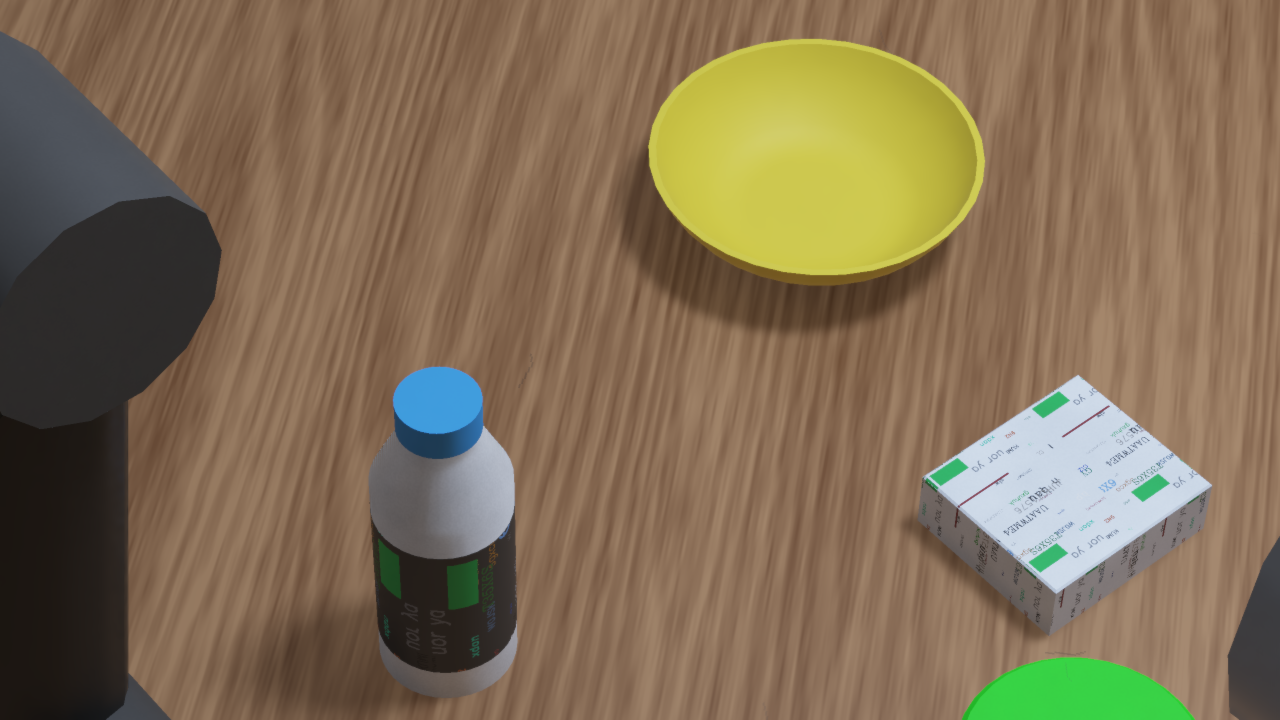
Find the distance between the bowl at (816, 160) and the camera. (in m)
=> 1.44 meters
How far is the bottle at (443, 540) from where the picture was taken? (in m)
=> 1.19 meters
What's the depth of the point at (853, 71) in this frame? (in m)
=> 1.45 meters
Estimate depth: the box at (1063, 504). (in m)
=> 1.29 meters
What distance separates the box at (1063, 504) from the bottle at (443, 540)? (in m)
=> 0.24 meters
